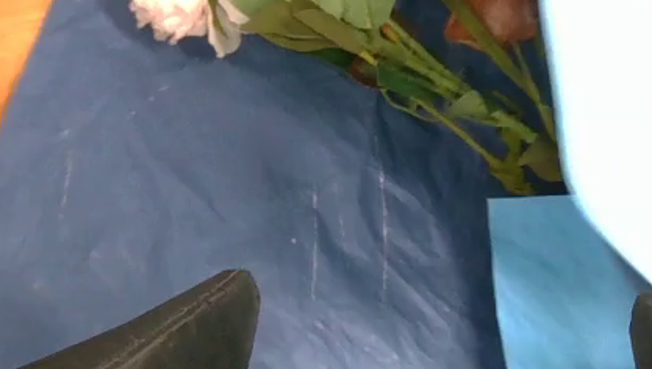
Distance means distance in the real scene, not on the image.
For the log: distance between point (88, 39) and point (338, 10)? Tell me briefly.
That's roughly 10.6 cm.

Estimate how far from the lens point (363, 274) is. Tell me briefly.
Point (363, 274) sits about 31.9 cm away.

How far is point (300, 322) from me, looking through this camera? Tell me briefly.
Estimated at 30.8 cm.

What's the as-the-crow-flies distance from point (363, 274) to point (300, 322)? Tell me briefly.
Approximately 3.7 cm.

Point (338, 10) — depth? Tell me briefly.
Around 28.7 cm.

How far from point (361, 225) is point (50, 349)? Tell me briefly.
That's roughly 13.8 cm.

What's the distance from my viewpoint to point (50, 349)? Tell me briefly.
About 28.5 cm.

